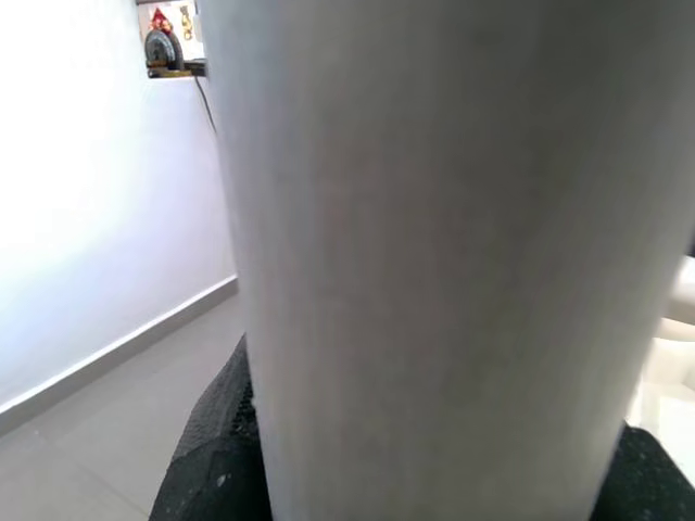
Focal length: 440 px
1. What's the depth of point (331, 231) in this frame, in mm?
48
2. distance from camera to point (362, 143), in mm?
44
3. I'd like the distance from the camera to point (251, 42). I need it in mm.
45
